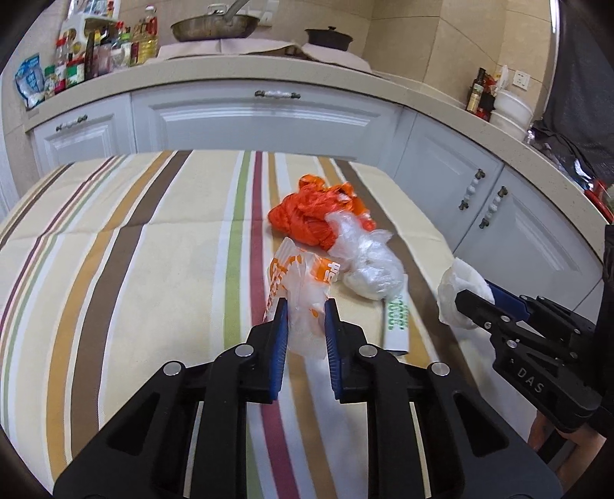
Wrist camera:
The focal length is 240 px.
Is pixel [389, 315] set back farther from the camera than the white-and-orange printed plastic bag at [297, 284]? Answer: yes
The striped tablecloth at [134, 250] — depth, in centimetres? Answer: Estimated at 18.4 centimetres.
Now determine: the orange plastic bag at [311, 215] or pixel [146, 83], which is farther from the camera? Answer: Pixel [146, 83], I'd say.
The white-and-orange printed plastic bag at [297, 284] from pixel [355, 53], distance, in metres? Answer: I'd say 1.309 metres.
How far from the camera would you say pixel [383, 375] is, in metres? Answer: Roughly 0.065 metres from the viewpoint.
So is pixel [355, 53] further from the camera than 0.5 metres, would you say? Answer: yes
